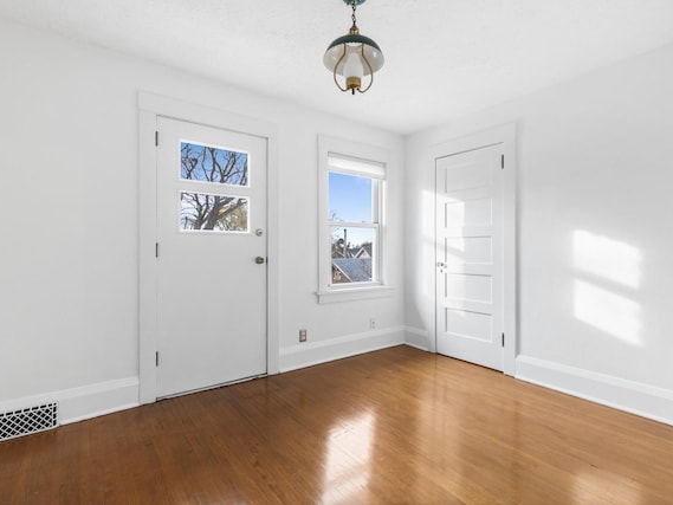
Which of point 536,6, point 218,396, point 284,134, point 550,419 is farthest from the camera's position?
point 284,134

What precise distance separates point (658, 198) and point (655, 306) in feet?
2.43

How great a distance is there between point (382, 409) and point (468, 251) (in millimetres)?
1826

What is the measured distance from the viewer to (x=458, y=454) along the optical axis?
6.55 feet

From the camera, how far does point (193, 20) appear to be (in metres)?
2.25

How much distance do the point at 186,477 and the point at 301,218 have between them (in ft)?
7.40

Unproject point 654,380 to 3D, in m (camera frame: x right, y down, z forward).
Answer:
(2.17, 0.87, 2.39)

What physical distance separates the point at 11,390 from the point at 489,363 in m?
3.61

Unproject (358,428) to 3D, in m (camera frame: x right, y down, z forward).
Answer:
(0.15, 1.12, 2.31)

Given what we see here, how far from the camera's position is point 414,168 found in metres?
4.22

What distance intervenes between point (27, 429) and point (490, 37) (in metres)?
3.80

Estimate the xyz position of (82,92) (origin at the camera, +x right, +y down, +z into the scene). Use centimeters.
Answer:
(-170, -107, 252)

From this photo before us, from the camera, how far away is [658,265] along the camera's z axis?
93.8 inches

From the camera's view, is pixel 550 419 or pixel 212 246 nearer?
pixel 550 419

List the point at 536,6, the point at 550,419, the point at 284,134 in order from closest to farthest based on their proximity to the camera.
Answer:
the point at 536,6, the point at 550,419, the point at 284,134

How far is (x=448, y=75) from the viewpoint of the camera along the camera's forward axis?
2.85 meters

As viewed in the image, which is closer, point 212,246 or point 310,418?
point 310,418

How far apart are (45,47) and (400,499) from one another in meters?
3.33

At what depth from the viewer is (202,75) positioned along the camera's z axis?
2.95 m

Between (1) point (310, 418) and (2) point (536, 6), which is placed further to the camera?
(1) point (310, 418)

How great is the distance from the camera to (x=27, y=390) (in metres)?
2.35

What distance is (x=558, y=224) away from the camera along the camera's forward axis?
2920 millimetres

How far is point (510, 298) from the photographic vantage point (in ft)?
10.6
